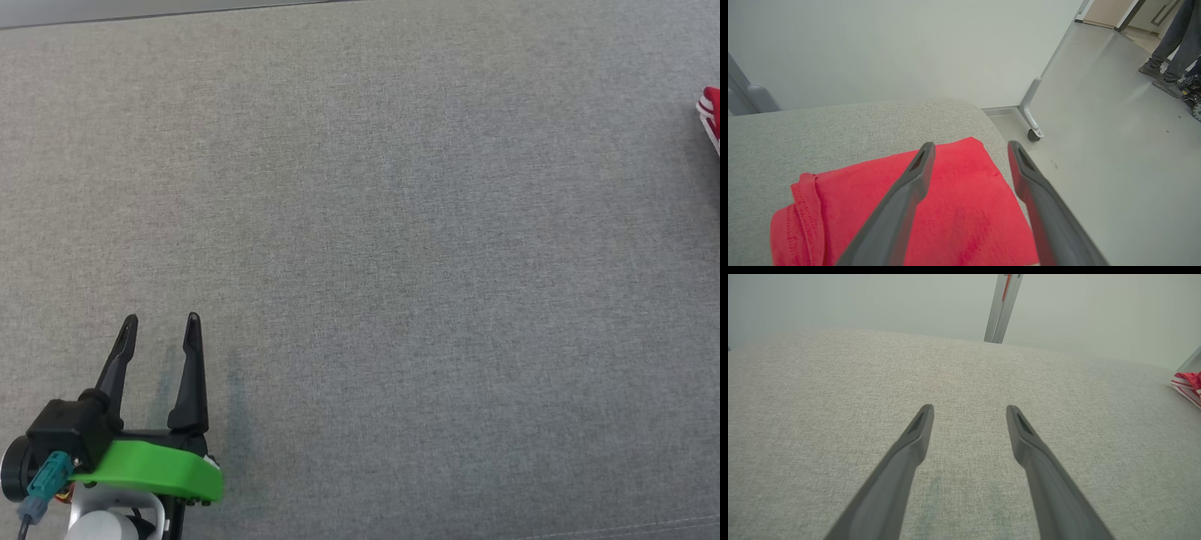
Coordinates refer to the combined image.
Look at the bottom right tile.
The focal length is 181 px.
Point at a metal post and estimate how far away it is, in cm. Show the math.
Pixel: (1002, 307)
Opposite edges: (991, 304), (1011, 310)
Size in pixels = √((1011 - 991)² + (310 - 304)²) = 21 px
True size ≈ 7.6 cm
Distance from the camera = focal length · true size / size in pixels = 181 · 7.6 / 21 = 65.5 cm
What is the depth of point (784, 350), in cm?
25.6
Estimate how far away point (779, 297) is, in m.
0.539
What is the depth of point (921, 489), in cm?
14.2
